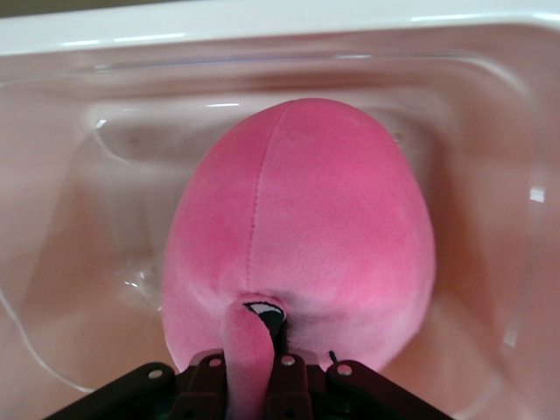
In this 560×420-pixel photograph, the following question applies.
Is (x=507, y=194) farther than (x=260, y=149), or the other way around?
(x=507, y=194)

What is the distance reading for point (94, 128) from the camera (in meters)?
0.266

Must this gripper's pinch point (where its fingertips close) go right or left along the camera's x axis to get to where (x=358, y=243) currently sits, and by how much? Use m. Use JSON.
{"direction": "right", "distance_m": 0.044}

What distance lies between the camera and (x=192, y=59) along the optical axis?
0.539ft

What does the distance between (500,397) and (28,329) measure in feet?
1.003

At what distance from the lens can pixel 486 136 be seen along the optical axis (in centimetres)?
21.0

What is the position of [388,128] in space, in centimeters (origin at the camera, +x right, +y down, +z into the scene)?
(7.7, -6.0, 24.3)

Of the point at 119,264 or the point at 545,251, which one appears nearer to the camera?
the point at 545,251

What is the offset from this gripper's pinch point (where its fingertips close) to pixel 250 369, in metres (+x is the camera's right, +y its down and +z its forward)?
(0.001, -0.013, -0.063)

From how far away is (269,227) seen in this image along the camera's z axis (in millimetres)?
143

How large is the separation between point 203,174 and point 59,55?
0.246ft

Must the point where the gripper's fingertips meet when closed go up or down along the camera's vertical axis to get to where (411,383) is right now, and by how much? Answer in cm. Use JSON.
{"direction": "down", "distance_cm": 9.1}

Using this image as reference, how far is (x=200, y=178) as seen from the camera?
0.170 metres

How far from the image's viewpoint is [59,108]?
0.236m

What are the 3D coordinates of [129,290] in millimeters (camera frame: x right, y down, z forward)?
(-136, 71, 300)

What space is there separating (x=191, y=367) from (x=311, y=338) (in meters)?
0.049

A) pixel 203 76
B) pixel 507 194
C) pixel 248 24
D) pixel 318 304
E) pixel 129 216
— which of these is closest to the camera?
pixel 248 24

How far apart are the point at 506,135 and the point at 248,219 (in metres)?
0.156

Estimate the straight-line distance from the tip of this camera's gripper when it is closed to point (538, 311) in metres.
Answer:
0.143

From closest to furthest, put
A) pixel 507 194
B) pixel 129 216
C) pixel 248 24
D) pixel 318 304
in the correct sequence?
pixel 248 24 → pixel 318 304 → pixel 507 194 → pixel 129 216

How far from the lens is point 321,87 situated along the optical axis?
24.0 centimetres

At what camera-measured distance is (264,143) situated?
15.9 centimetres

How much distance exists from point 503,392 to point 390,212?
0.443 ft

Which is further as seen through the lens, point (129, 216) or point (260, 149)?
point (129, 216)

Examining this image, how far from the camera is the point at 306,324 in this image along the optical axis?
137mm

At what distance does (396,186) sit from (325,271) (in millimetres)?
60

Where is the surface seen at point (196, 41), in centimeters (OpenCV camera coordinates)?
(-3.0, -5.9, 11.6)
